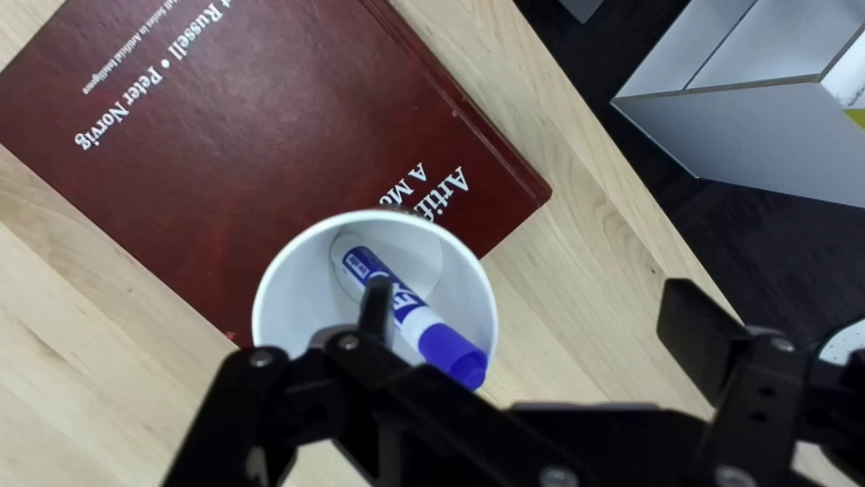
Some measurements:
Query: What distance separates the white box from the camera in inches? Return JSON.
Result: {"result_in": 28.2}
